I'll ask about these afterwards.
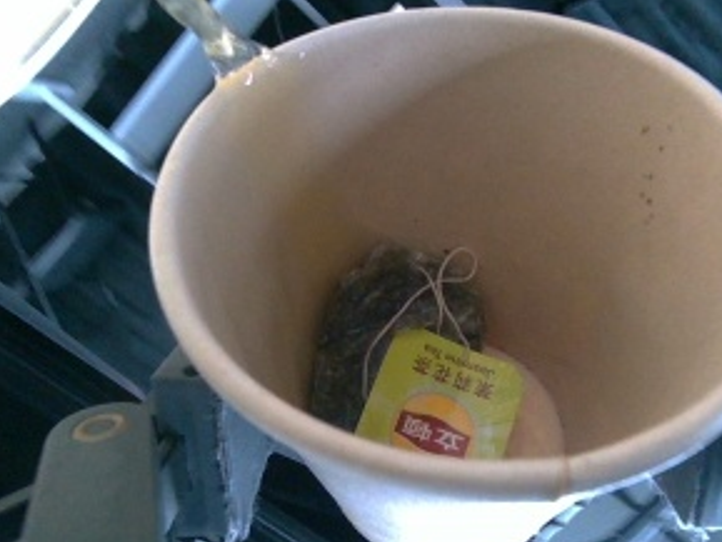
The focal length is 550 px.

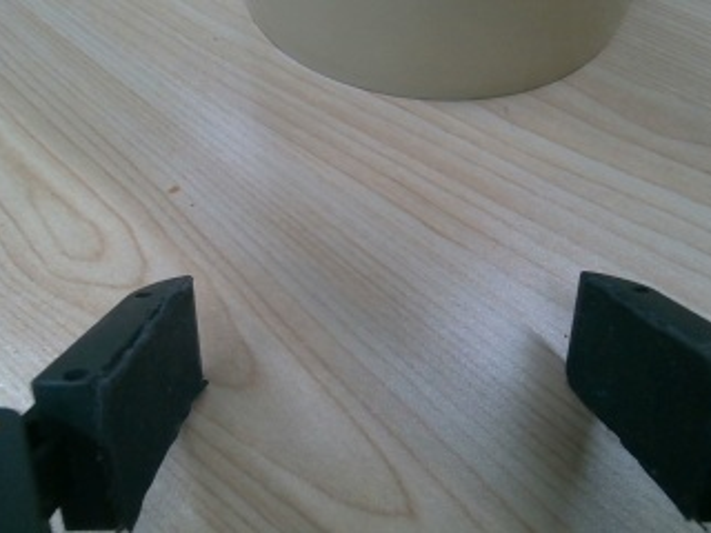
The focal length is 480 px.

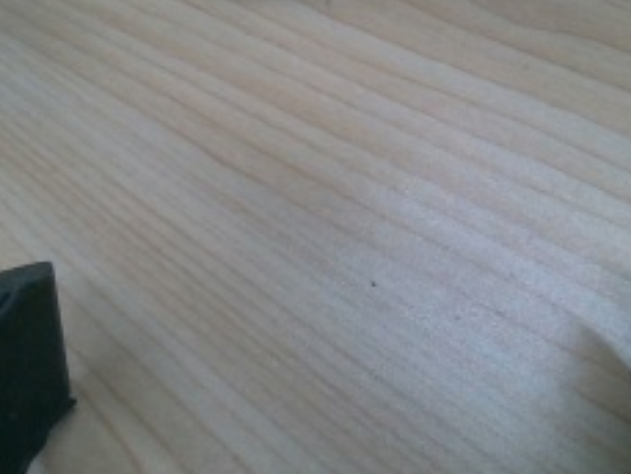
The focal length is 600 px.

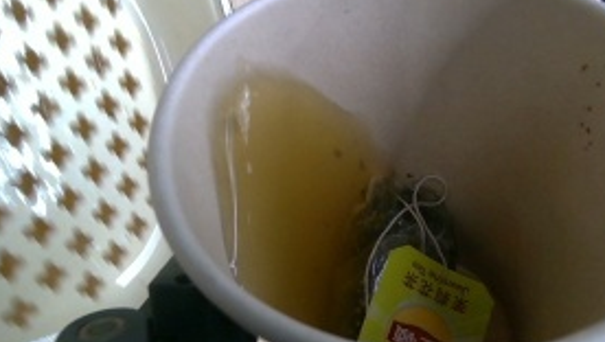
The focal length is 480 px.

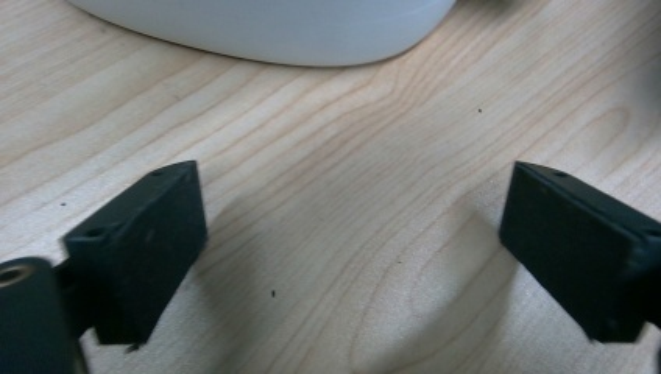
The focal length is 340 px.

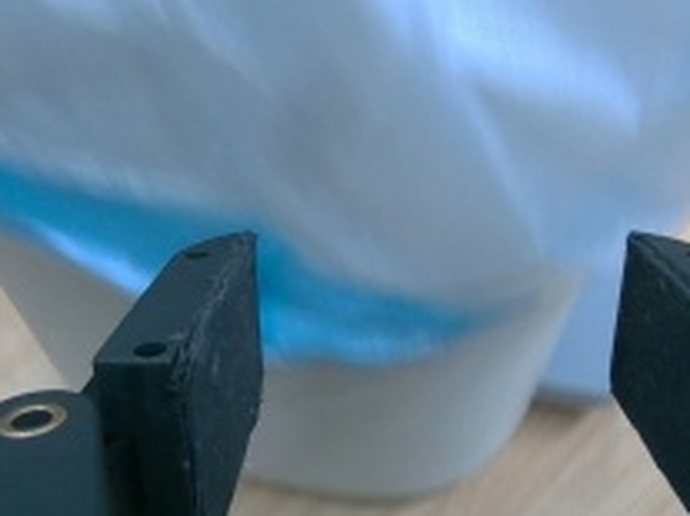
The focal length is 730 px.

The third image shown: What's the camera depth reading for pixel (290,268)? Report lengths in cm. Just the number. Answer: 10.6
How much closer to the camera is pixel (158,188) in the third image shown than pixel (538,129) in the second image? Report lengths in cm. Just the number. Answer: 2.4
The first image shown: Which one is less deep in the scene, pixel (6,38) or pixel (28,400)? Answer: pixel (6,38)
